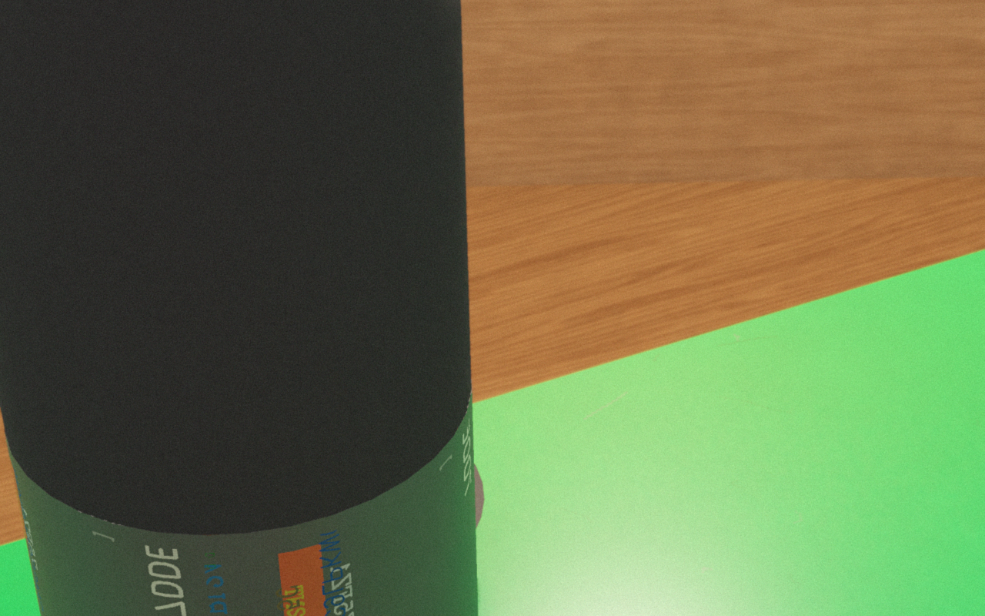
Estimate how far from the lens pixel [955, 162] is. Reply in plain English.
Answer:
Somewhere near 2605 millimetres.
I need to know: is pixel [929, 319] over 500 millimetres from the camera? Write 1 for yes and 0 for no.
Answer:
1
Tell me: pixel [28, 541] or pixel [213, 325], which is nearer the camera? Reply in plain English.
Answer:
Pixel [213, 325] is closest.
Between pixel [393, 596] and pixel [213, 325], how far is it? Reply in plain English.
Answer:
72 millimetres or so.
